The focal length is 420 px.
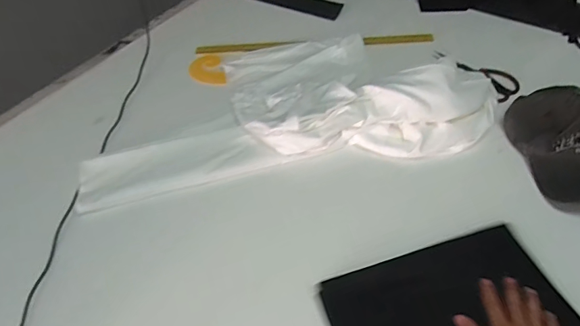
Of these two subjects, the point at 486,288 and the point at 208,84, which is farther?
the point at 208,84

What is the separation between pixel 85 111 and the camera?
3.007 ft

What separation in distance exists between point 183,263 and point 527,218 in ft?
1.875

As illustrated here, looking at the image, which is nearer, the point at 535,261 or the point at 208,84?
the point at 535,261

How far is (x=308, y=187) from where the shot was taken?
30.39 inches

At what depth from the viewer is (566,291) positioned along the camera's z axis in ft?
1.985

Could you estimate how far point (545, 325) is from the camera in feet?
1.851

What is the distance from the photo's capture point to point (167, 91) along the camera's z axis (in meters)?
0.993

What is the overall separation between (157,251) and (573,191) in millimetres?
713

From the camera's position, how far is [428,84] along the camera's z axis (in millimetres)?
794

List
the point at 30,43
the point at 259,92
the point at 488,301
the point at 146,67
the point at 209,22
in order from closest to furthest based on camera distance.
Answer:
1. the point at 488,301
2. the point at 259,92
3. the point at 146,67
4. the point at 209,22
5. the point at 30,43

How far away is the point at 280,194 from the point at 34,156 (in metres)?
0.510

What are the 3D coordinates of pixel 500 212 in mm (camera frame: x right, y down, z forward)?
(338, 79, 679)

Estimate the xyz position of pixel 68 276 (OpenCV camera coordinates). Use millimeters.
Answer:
(-365, 188, 696)

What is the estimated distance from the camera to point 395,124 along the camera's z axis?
2.650 ft

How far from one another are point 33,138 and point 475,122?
880mm

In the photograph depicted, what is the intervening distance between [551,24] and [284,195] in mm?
811

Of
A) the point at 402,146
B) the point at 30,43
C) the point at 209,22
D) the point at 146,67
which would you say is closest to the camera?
the point at 402,146

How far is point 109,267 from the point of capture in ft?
2.349

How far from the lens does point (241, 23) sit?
3.743 ft

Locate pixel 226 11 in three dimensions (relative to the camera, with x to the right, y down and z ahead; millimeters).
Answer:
(-176, -422, 1175)

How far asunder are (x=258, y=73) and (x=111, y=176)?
407mm

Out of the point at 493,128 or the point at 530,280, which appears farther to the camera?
the point at 493,128
